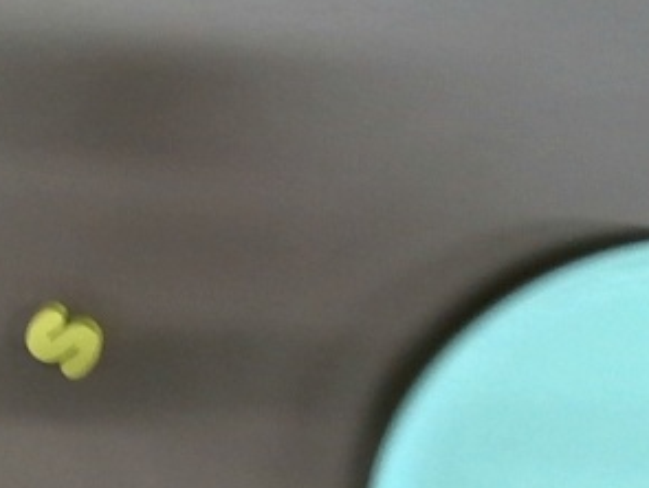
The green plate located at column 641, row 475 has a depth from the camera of 13 inches.
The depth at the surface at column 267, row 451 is 12 inches.
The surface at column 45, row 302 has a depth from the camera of 11 inches.
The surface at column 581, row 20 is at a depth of 11 inches.
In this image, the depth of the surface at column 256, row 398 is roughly 12 inches.
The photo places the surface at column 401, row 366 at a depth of 12 inches.
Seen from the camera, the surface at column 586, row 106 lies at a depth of 11 inches.
